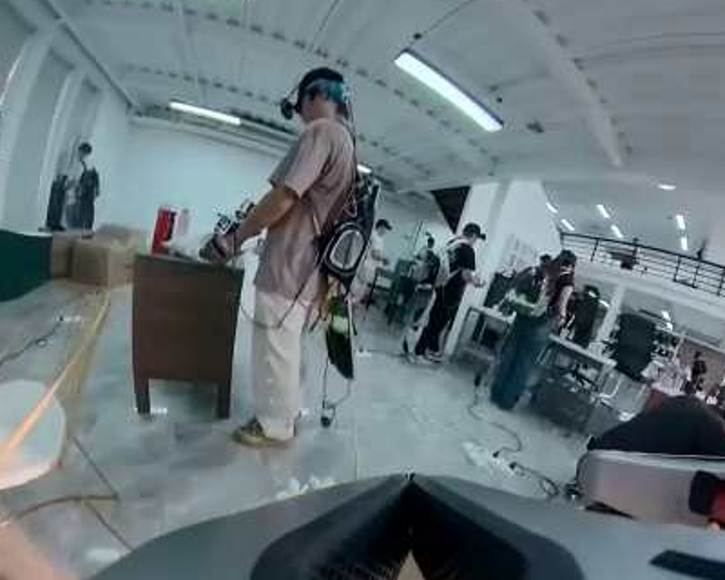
Prompt: the person near (296, 252) further than 0.43 m from cam
Response: yes

